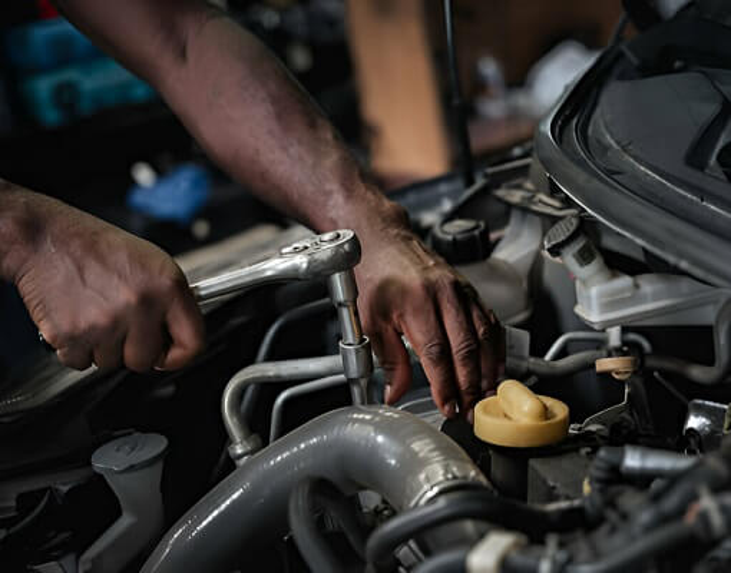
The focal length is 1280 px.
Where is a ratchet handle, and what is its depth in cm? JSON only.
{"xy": [280, 267], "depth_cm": 91.7}
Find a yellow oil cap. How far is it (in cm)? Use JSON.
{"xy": [521, 417], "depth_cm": 87.0}
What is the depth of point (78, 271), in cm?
94.6
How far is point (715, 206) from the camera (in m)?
0.904
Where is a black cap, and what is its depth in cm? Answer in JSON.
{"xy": [462, 241], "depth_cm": 113.8}
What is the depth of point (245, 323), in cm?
119.7
